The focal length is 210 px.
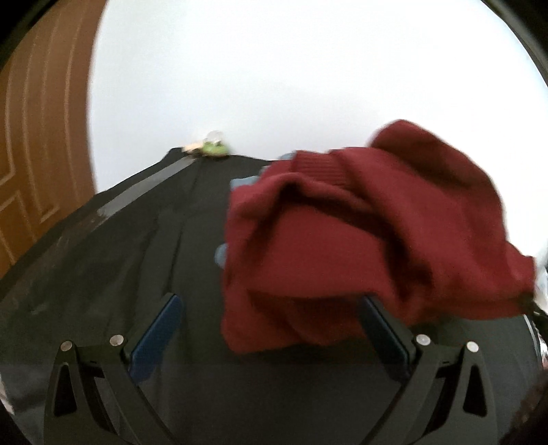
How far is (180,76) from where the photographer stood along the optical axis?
0.485m

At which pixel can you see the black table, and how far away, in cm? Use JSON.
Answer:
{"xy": [137, 256], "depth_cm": 22.4}

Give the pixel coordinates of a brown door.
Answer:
(41, 137)

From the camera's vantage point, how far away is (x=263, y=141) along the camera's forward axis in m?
0.572

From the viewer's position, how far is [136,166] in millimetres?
680

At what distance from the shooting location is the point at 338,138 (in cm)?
49.1

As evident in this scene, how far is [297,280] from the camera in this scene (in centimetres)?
11.2

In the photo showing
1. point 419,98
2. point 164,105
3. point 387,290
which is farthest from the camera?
point 164,105

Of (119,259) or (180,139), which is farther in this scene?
(180,139)

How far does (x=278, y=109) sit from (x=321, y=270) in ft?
1.770

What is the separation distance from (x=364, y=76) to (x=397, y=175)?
0.447m

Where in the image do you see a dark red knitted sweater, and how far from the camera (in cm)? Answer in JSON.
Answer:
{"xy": [360, 239], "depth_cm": 11.8}

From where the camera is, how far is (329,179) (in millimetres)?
139

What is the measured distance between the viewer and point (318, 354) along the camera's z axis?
0.516 feet

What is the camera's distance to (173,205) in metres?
0.320

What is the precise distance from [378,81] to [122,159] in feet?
3.017

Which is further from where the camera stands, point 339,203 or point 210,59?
point 210,59

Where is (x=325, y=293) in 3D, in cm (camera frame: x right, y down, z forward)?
(3.1, 3.4, 10.7)

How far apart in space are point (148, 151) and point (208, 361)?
2.488ft

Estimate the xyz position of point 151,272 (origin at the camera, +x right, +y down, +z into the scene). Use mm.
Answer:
(-134, 47, 209)
